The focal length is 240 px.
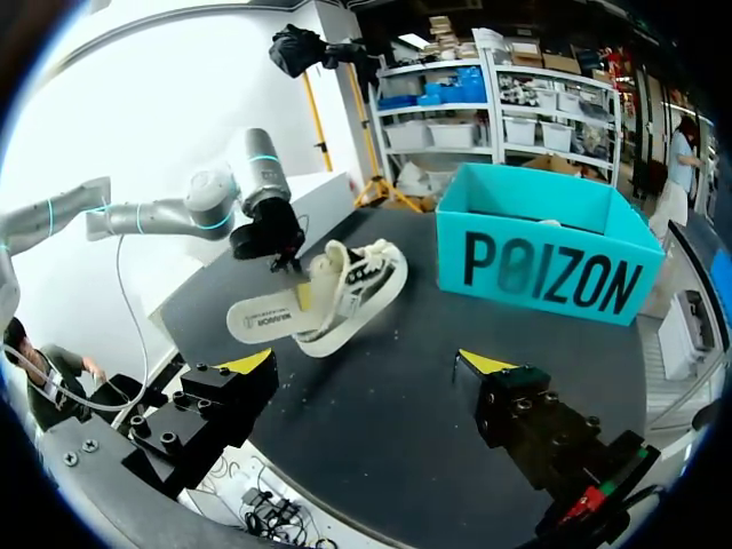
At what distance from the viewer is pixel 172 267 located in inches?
48.89

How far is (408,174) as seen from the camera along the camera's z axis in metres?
2.487

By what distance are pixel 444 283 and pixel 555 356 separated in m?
0.230

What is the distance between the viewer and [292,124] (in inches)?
71.36

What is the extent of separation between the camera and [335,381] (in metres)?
0.321

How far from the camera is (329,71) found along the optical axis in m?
1.770

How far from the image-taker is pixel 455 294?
1.319 ft

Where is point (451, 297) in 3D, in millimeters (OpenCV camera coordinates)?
(147, 47, 400)

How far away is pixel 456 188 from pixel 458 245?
0.162 meters

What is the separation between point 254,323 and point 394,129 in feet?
7.817

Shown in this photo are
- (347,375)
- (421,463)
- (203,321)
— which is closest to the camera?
(421,463)

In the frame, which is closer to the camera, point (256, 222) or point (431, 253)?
point (256, 222)

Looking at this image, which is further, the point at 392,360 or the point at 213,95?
the point at 213,95

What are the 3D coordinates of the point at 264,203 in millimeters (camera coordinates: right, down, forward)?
(-167, -112, 362)

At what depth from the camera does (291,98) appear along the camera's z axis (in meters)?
1.708

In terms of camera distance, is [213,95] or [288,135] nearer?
[213,95]

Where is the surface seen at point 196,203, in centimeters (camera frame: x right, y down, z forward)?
(-29.9, -11.9, 33.5)

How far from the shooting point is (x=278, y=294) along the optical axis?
0.336 metres

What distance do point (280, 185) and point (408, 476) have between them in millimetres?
460

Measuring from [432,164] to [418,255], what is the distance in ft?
7.342

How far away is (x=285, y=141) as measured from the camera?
1.814 meters

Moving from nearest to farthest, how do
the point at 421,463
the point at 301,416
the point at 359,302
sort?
1. the point at 421,463
2. the point at 301,416
3. the point at 359,302

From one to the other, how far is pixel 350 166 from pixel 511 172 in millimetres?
2253
